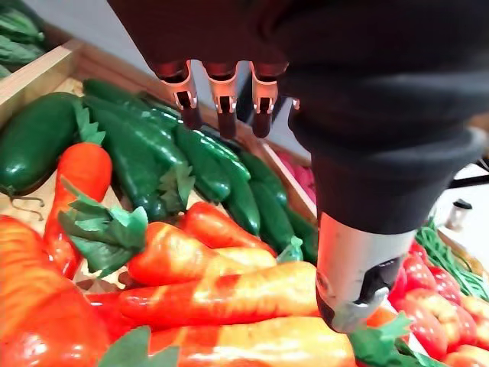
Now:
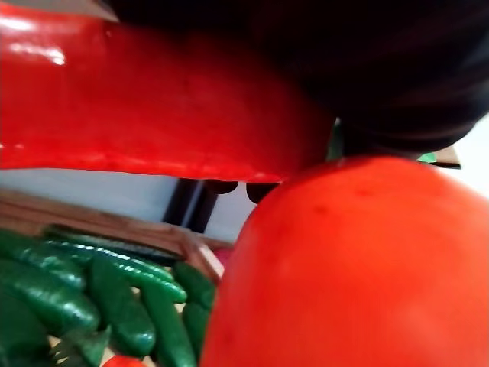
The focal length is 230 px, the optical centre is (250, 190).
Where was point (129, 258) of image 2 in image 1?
[204, 135]
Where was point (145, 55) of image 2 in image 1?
out of view
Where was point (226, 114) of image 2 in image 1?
out of view
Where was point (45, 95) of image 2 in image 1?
out of view
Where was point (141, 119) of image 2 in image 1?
out of view
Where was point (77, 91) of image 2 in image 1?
out of view
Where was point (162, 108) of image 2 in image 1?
out of view
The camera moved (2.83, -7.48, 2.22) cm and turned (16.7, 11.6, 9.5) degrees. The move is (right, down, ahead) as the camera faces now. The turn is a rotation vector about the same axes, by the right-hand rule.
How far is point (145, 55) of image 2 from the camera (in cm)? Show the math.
In image 1: out of view, so can't triangulate
Depth ≈ 6.7 cm
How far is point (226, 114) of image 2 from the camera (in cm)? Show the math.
In image 1: out of view, so can't triangulate
Depth ≈ 7.5 cm
